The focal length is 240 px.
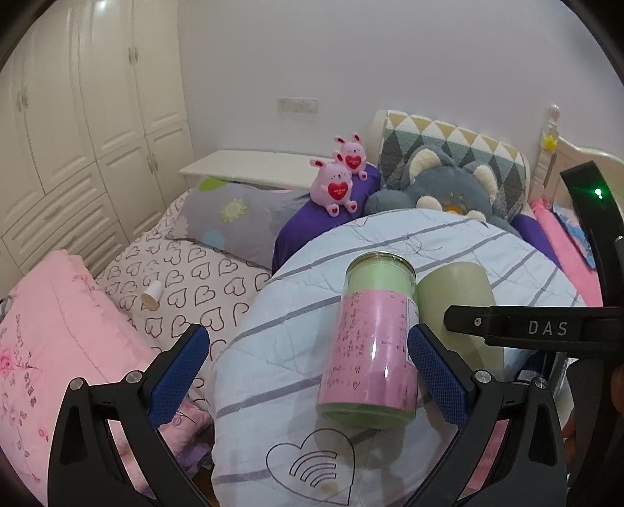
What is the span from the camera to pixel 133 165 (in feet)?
3.98

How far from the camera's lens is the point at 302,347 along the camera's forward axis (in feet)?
0.66

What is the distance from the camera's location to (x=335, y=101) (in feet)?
3.35

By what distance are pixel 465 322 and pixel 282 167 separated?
118.5cm

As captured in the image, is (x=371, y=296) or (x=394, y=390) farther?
(x=371, y=296)

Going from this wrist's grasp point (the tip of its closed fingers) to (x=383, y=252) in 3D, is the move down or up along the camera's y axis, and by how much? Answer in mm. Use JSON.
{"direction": "up", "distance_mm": 38}

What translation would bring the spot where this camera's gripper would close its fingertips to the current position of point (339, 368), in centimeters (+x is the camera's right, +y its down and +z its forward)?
(2.0, 3.4, 0.4)

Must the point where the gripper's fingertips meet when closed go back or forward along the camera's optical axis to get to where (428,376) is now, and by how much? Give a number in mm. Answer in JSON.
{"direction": "back", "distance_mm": 46}

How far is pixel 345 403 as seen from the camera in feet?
0.38

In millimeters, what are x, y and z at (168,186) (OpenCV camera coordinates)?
(-1045, -526, 1544)

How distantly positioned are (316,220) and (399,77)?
849 millimetres

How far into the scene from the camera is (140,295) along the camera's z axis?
0.78 m

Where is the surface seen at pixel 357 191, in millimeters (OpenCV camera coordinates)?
(161, -207, 735)

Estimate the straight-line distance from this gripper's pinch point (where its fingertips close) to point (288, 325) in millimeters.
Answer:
96

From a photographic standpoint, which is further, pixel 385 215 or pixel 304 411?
pixel 385 215

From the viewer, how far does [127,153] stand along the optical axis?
1.14 m

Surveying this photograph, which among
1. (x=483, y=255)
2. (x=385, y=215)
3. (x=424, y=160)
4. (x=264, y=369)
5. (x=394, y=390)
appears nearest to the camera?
(x=394, y=390)

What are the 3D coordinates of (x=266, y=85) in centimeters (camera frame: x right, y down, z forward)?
(-23.2, -96.9, 110.1)

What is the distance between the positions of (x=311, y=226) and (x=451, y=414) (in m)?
0.55

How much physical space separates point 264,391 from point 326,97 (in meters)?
1.26

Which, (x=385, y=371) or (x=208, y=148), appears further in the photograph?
(x=208, y=148)

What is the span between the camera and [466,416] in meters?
0.05

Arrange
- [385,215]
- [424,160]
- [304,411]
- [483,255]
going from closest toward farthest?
[304,411] → [483,255] → [385,215] → [424,160]

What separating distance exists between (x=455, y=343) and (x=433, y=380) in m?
0.08

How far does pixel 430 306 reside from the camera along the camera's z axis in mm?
173

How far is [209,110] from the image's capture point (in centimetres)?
135.3

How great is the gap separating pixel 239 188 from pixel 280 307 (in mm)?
918
